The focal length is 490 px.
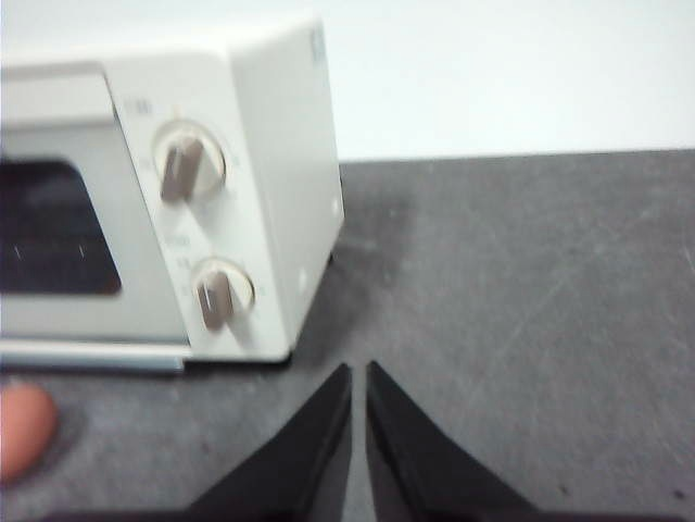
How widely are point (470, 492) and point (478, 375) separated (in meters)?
0.252

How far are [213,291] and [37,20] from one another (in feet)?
2.114

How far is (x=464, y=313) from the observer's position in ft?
1.208

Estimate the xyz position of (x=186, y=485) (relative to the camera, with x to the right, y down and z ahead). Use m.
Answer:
(-0.090, 0.119, 0.259)

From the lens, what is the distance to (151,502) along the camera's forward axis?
9.94 inches

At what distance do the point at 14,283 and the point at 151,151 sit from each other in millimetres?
147

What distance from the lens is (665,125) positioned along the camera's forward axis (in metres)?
0.616

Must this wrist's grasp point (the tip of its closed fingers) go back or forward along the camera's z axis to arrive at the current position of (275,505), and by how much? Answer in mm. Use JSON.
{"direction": "back", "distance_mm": 56}

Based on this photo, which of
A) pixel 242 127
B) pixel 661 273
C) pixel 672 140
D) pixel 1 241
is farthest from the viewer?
pixel 672 140

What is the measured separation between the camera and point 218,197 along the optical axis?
0.251 metres

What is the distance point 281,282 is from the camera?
28.4cm

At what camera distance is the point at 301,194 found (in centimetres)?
32.1

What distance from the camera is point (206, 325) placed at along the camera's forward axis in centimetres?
27.0

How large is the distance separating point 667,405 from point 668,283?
13.7 centimetres

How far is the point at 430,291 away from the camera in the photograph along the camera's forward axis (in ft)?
1.307

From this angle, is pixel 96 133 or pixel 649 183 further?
pixel 649 183

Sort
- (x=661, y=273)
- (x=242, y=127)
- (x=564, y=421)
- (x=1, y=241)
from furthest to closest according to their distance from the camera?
(x=661, y=273) > (x=1, y=241) > (x=564, y=421) > (x=242, y=127)

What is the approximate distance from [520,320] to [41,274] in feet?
1.044

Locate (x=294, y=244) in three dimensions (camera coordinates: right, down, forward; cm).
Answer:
(-3.8, -1.0, 30.7)

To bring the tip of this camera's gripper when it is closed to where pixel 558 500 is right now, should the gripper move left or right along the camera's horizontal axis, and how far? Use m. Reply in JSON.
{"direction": "right", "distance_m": 0.095}

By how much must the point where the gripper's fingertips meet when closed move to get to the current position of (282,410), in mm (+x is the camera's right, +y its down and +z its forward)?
(-46, 62, 175)

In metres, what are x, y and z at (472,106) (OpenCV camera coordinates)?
(0.153, -0.201, 0.645)

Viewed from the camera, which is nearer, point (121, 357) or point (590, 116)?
point (121, 357)

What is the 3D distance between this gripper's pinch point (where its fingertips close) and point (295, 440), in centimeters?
4.1

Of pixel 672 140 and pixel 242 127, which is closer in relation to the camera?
pixel 242 127

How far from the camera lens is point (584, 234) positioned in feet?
1.501

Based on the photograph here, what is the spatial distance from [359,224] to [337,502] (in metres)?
0.434
